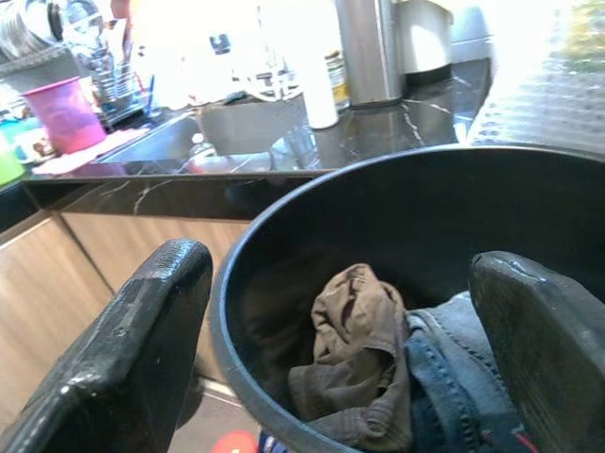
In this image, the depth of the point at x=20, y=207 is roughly 96.8 centimetres.
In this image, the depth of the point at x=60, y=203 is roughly 95.9 centimetres.
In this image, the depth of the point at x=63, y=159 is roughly 102.6 centimetres.
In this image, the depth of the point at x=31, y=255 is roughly 92.8 centimetres.
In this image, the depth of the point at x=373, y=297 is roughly 35.0 centimetres.
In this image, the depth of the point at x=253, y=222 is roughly 29.5 centimetres.
